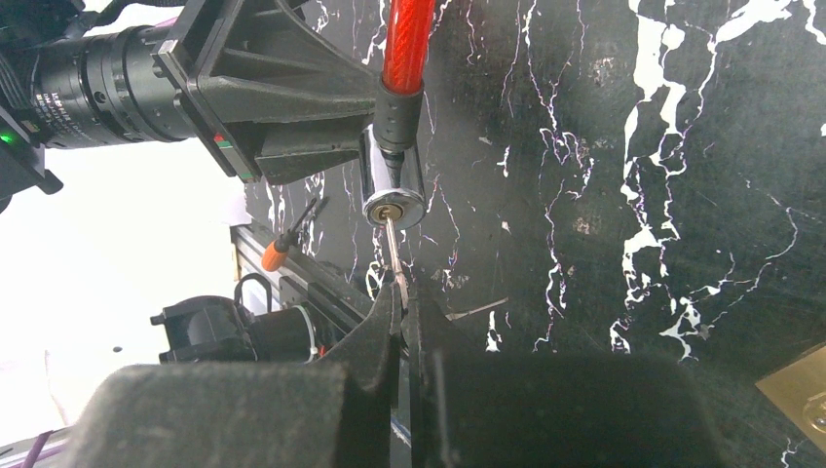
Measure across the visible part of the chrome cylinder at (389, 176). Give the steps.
True span ~ 2.3 cm
Opposite edges: (361, 178), (420, 175)
Span in the image = sqrt((420 - 361)**2 + (178 - 175)**2) = 59 px
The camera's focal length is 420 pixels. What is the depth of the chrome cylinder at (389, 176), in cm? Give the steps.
Distance = focal length * true span / span in the image = 420 * 2.3 / 59 = 16.4 cm
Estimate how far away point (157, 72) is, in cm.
17.5
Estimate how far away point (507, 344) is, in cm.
24.3
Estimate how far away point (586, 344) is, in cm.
20.1
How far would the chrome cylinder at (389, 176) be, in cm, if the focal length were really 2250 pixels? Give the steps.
Distance = focal length * true span / span in the image = 2250 * 2.3 / 59 = 87.7 cm
